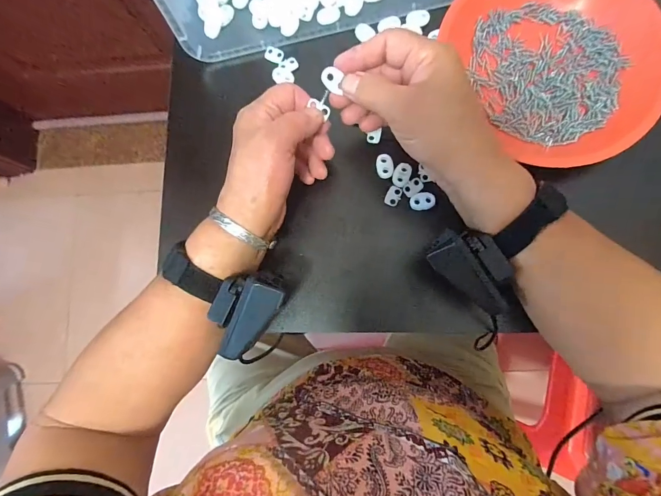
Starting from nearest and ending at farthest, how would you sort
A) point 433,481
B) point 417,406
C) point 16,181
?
point 433,481 → point 417,406 → point 16,181

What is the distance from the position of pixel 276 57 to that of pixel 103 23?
1.20 m

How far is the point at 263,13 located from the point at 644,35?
1.139 ft

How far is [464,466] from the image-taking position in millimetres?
204

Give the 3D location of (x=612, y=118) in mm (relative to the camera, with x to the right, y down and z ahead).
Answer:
(249, -114, 297)

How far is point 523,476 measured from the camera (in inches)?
8.24

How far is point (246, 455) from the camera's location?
23.2cm

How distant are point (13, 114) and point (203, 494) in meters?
1.48

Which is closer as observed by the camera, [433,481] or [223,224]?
[433,481]

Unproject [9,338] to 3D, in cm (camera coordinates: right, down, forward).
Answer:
(-112.9, 31.9, 123.4)

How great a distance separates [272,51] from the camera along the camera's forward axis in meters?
0.35

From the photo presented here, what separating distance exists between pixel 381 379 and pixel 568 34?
1.238 feet

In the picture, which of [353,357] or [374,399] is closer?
[374,399]

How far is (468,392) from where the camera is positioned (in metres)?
0.39

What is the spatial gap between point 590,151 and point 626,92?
0.07 m

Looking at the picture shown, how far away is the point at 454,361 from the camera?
0.48 meters

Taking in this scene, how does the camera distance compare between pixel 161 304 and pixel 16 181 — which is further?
pixel 16 181

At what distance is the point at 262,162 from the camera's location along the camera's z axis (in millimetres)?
233

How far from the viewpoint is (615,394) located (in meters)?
0.24

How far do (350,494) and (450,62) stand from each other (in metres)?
0.28

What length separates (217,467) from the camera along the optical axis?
9.05 inches

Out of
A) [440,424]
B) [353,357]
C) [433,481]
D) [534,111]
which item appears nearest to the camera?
[433,481]

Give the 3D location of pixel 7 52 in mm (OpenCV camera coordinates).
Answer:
(-928, -563, 1029)
